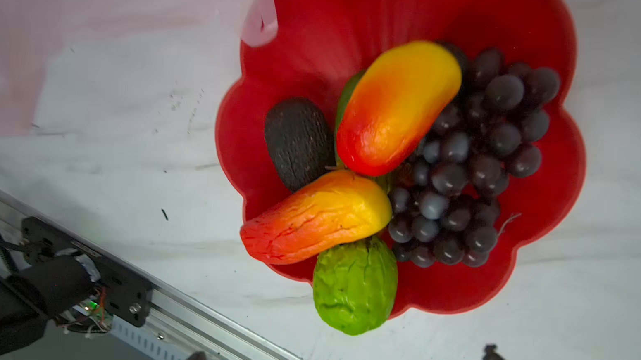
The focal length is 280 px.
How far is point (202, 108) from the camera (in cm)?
27.3
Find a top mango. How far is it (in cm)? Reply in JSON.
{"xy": [398, 104], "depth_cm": 14.6}
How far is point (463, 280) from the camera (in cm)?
21.9
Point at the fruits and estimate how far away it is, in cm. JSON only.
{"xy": [470, 169], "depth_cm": 15.4}
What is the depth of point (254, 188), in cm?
23.7
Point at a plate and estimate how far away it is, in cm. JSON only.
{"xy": [535, 27], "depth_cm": 16.2}
